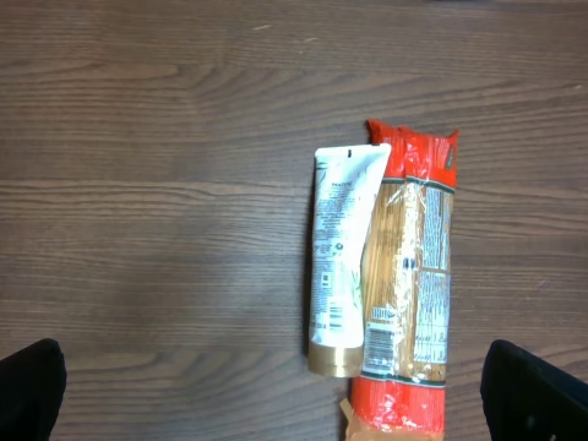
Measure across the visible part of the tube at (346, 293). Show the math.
Actual size ~ 20.8 cm
Opposite edges: (344, 377), (352, 146)
Apparent size = sqrt((352 - 344)**2 + (377 - 146)**2) = 231 px
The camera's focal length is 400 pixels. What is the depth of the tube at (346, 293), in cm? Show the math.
Distance from the camera = focal length * actual size / apparent size = 400 * 20.8 / 231 = 36.0 cm
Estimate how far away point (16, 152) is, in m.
0.379
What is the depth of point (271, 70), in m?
0.412
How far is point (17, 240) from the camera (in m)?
0.370
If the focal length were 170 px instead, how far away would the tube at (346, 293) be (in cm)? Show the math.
Distance from the camera = focal length * actual size / apparent size = 170 * 20.8 / 231 = 15.3 cm
